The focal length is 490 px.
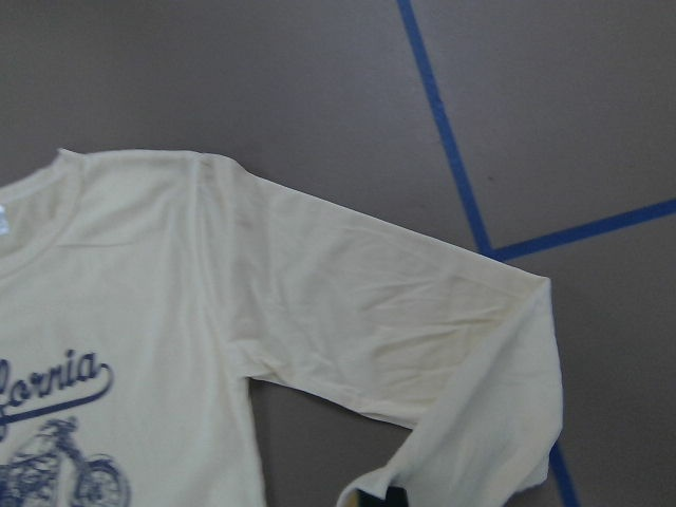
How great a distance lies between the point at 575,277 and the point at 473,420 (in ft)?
0.43

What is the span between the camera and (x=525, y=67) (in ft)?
1.25

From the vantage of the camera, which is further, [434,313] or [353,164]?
[353,164]

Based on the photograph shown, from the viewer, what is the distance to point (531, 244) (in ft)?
1.17

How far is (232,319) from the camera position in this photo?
0.38 metres

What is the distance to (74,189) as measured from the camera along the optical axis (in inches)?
16.76

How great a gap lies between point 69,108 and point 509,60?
38.3cm

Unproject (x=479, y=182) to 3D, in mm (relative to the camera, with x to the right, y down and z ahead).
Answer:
(106, -53, 370)

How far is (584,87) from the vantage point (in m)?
0.37

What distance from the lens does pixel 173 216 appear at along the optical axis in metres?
0.41

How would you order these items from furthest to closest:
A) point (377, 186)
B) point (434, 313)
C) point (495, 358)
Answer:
1. point (377, 186)
2. point (434, 313)
3. point (495, 358)

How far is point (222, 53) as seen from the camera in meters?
0.42

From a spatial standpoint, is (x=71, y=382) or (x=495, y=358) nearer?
(x=495, y=358)

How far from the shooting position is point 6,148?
444 millimetres

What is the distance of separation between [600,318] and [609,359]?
2.8 centimetres

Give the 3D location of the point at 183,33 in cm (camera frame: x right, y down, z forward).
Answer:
(-13.9, -19.5, 43.5)

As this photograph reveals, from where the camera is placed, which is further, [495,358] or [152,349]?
[152,349]

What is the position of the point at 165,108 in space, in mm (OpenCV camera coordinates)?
(-151, -125, 425)

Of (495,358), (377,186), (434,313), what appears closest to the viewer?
(495,358)

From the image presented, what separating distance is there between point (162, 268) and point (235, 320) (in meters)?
0.08

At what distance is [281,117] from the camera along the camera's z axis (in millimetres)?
405

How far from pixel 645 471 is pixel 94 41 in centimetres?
56.0

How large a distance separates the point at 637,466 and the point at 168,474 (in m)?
0.33
